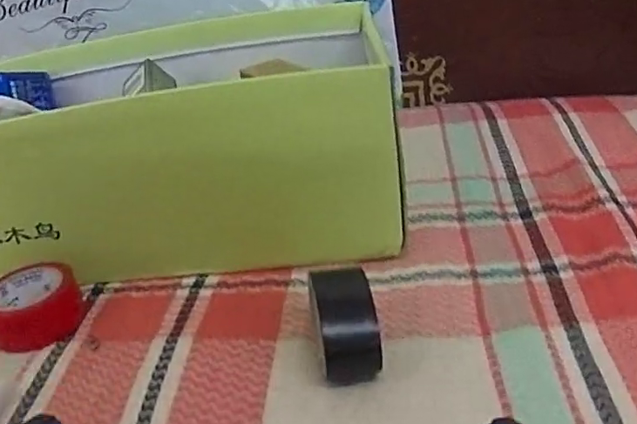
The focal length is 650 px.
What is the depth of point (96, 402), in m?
0.223
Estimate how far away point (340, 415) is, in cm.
20.3
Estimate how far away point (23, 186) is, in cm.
27.5
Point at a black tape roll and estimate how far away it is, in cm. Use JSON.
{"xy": [347, 326], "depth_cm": 20.7}
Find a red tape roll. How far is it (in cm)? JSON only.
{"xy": [29, 305], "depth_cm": 25.6}
